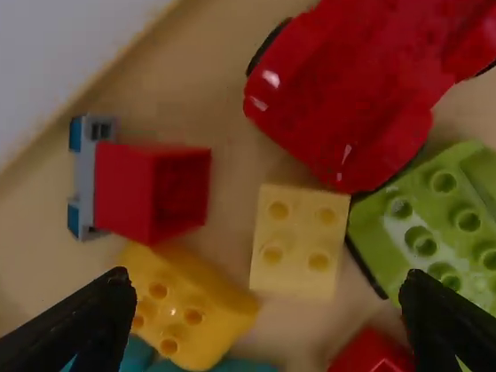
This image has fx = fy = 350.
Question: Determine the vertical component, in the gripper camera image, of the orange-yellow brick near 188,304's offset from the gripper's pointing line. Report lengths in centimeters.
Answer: 3.6 down

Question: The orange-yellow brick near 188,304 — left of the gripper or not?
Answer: yes

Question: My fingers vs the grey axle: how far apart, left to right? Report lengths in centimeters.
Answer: 6.9 to the left

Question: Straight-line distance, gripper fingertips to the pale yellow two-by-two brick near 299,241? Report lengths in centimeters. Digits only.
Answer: 3.5

